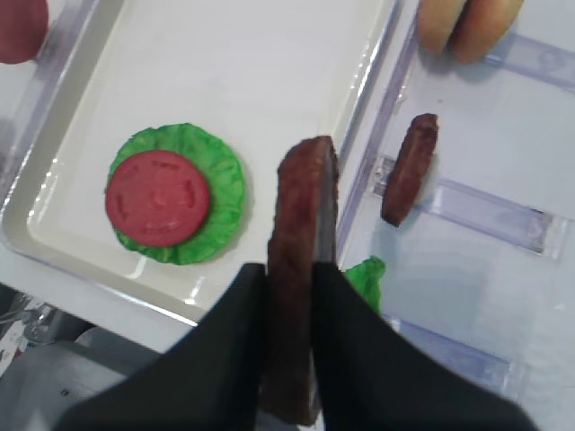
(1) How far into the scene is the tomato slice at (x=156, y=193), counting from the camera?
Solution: Close to 35.9 cm.
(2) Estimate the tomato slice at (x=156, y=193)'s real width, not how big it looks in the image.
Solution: Probably around 8.3 cm.
